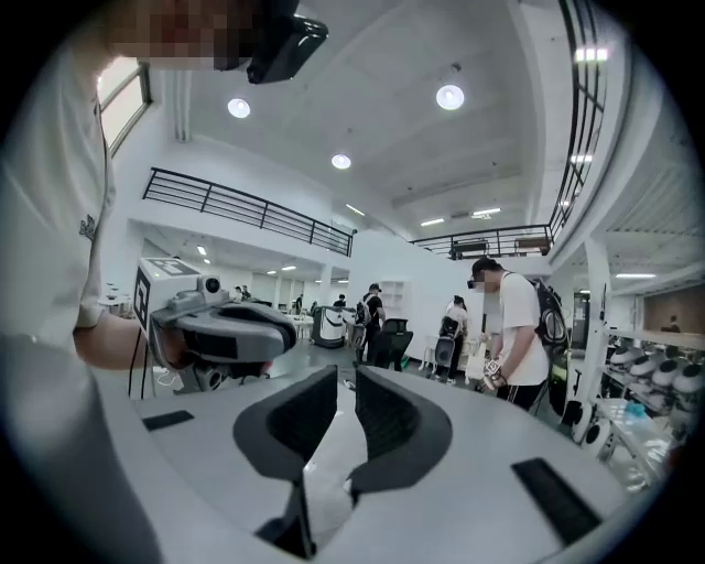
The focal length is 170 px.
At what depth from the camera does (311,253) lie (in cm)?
445.6

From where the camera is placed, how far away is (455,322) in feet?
8.591

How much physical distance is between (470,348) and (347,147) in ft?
19.115

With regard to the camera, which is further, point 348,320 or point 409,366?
point 348,320

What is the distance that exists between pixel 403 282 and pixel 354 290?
5.535 ft

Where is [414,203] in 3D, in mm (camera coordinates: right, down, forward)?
(2617, -3341, 6116)

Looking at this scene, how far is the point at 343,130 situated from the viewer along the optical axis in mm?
3434

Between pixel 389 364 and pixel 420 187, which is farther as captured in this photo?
pixel 420 187

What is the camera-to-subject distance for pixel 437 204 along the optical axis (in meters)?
5.842

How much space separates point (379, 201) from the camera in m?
6.342

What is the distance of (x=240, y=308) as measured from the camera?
6.70 inches

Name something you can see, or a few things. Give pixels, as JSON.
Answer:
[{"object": "backpack", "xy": [550, 318]}]

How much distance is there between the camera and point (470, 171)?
12.845ft

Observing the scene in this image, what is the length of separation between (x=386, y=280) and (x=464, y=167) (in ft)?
14.356

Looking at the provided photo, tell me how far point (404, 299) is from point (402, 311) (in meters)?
0.286

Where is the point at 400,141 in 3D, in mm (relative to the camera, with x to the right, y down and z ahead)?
(1383, -3983, 3649)

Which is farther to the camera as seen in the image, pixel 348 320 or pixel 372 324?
pixel 348 320

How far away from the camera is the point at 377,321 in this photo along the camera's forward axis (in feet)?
9.438
